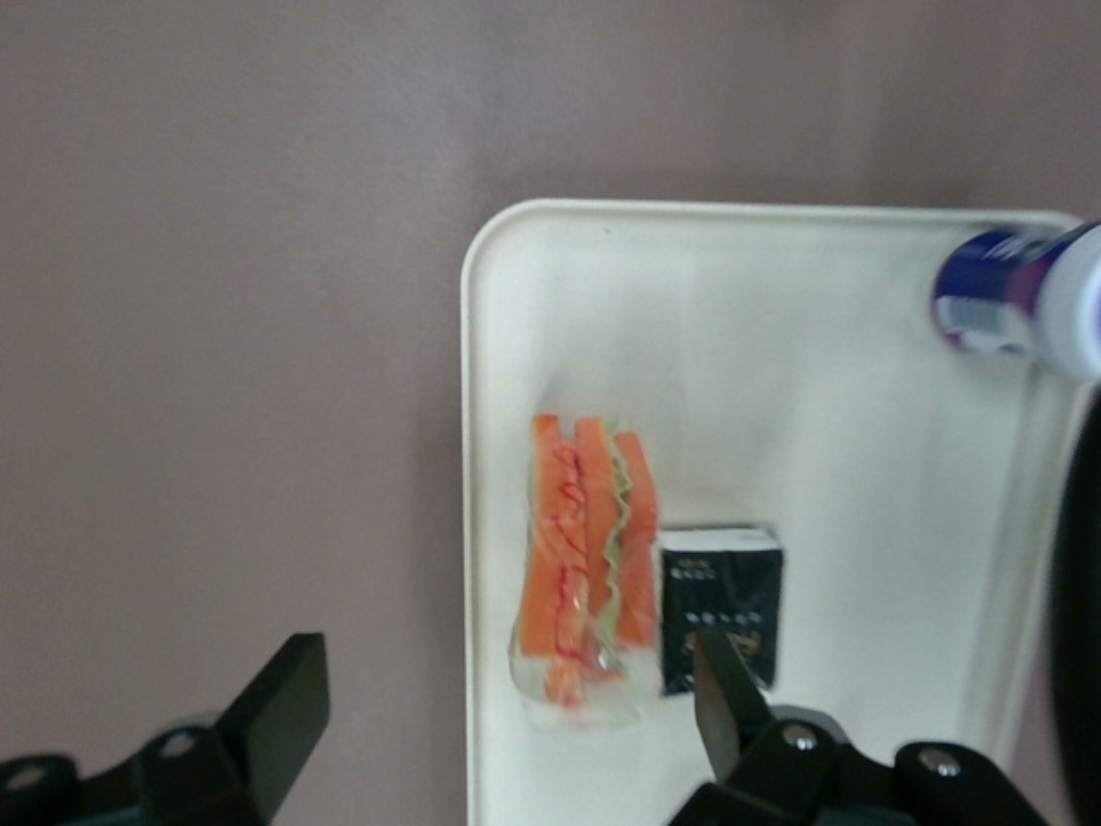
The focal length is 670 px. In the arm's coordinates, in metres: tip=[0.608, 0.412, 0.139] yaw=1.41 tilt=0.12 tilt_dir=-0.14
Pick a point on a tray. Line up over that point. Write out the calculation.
Tray: at (762, 339)
Where the gripper would land: (531, 493)
Gap right in the picture ≈ 0.097 m
Gap up in the picture ≈ 0.049 m
Picture right, in the arm's axes = (cos(yaw), sin(yaw)) = (cos(1.41), sin(1.41)) = (0.160, 0.987)
Picture up, in the arm's axes = (-sin(yaw), cos(yaw)) = (-0.987, 0.160)
Move = gap right × picture right + gap up × picture up = 0.097 × (0.160, 0.987) + 0.049 × (-0.987, 0.160) = (-0.033, 0.104) m
New position = tip + move = (0.608, 0.412) + (-0.033, 0.104) = (0.575, 0.516) m
Distance to move = √((-0.033)² + 0.104²) = 0.109 m
Lined up before the move (within 0.02 m)? 0.109 ≥ 0.02, so no
